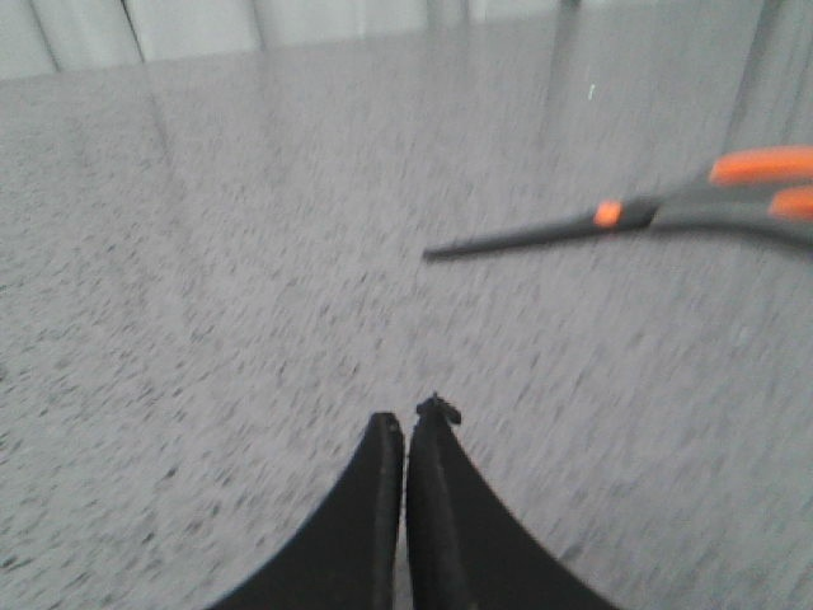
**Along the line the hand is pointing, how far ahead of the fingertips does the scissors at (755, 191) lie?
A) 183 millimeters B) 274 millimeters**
A

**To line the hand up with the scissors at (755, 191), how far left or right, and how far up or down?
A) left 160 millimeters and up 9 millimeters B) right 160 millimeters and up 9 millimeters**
B

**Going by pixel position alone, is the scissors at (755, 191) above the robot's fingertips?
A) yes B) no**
A

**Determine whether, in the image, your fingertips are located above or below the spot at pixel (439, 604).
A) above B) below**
A

